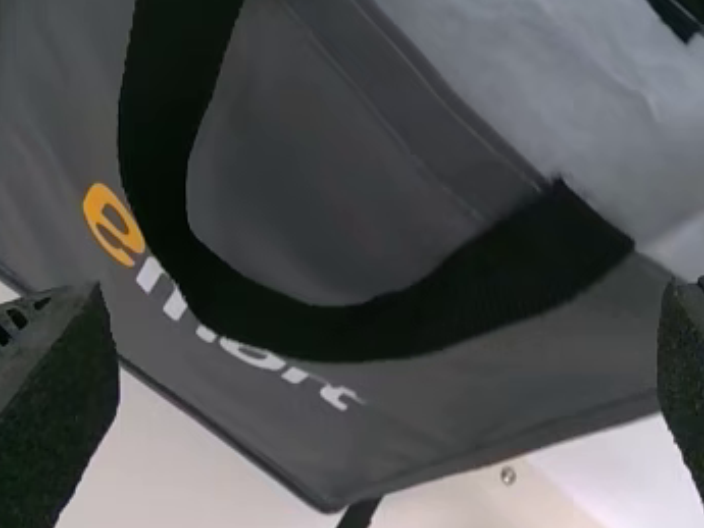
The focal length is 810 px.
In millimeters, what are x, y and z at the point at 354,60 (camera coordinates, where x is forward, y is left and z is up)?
(202, -1, 51)

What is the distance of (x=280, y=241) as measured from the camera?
27.9cm

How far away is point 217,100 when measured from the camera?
249mm

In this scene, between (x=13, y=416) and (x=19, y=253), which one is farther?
(x=19, y=253)

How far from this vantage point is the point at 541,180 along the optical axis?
7.45 inches

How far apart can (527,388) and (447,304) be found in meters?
0.085

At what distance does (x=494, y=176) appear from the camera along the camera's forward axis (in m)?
0.197

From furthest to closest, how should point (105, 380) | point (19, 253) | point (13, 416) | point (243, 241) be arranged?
1. point (19, 253)
2. point (243, 241)
3. point (105, 380)
4. point (13, 416)

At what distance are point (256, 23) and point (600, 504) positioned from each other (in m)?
0.522

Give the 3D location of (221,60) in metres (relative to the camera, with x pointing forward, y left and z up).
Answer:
(0.230, 0.036, 0.057)

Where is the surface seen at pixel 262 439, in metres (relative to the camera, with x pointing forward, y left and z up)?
(0.492, 0.053, -0.105)

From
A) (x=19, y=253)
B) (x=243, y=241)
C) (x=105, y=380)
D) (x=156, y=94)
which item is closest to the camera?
(x=105, y=380)

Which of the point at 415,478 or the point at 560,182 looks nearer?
the point at 560,182

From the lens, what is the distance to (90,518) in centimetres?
49.5

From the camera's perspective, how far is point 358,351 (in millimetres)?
256

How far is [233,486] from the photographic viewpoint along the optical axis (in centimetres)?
53.5

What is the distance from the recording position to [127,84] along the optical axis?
237mm

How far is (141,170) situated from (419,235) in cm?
9.0

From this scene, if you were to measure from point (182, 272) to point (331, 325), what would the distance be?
0.180 ft

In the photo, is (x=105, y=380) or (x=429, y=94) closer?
(x=105, y=380)

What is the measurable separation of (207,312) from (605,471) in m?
0.406

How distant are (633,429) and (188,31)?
425mm

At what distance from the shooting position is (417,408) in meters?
0.352
